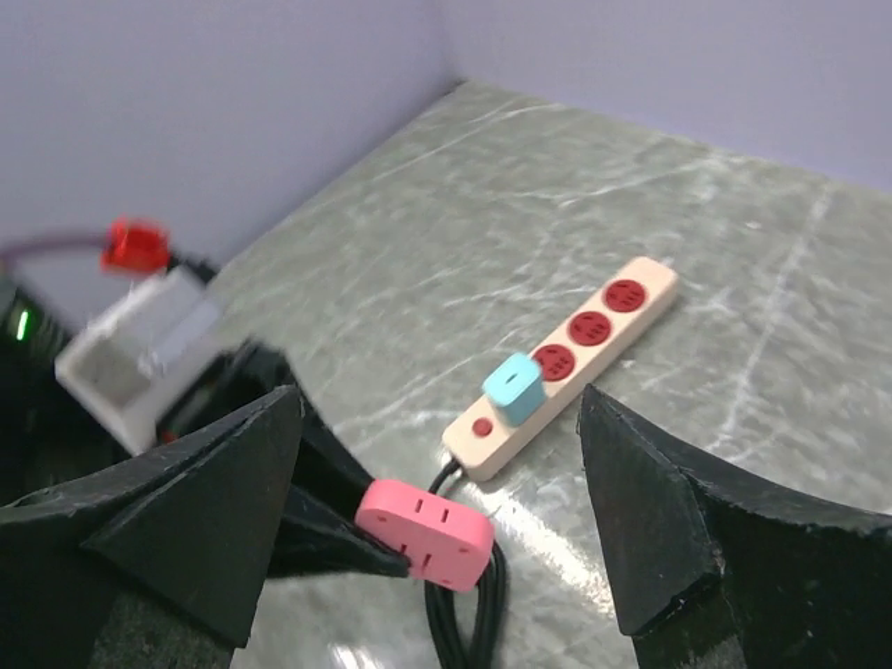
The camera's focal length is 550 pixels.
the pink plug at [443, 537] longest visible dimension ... 6.4 cm
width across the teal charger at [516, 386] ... 4.4 cm
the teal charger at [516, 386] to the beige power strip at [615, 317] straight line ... 12.5 cm
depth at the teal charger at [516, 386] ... 39.9 cm
